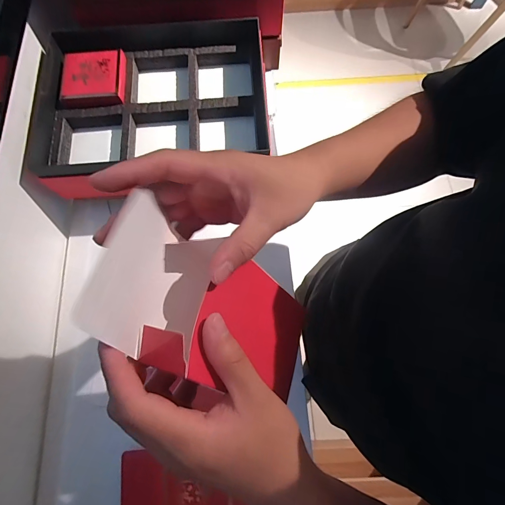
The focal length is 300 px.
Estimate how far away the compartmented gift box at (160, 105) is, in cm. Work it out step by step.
Edges: (31, 114), (268, 114)
Actual span ~ 40.3 cm
Span in the image = 268 - 31 = 237 px
Distance from the camera = focal length * actual span / span in the image = 300 * 40.3 / 237 = 51.0 cm
